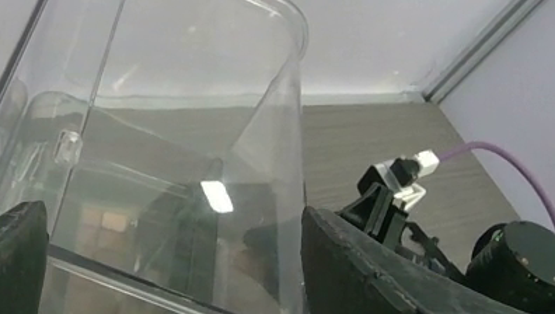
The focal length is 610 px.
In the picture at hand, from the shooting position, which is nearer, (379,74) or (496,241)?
(496,241)

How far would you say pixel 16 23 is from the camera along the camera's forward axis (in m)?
0.576

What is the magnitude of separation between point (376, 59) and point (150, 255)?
0.596 meters

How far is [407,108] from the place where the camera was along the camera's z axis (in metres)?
1.062

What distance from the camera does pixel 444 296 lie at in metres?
0.094

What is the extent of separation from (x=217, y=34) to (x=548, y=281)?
0.880 ft

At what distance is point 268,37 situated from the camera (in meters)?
0.420

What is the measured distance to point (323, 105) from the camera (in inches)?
37.26

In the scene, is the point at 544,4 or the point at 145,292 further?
the point at 544,4

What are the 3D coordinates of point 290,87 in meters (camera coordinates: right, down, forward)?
(0.008, -0.049, 0.430)

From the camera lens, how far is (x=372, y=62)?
37.77 inches

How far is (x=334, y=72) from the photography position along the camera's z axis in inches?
36.81

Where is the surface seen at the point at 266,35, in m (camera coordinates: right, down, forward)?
(-0.008, -0.083, 0.419)

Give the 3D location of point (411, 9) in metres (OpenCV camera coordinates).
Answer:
(0.186, -0.210, 0.893)

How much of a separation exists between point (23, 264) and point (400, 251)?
1.287ft

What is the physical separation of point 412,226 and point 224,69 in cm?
20.3

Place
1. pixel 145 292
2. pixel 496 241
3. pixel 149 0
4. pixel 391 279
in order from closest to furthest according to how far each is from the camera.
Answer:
pixel 391 279 → pixel 145 292 → pixel 149 0 → pixel 496 241

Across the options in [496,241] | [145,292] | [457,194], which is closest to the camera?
[145,292]

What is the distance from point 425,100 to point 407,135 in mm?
143

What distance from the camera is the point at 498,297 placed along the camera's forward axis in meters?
0.432

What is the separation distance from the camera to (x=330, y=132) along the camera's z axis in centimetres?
91.3

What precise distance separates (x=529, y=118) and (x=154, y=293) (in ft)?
2.955

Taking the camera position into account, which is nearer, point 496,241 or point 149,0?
point 149,0
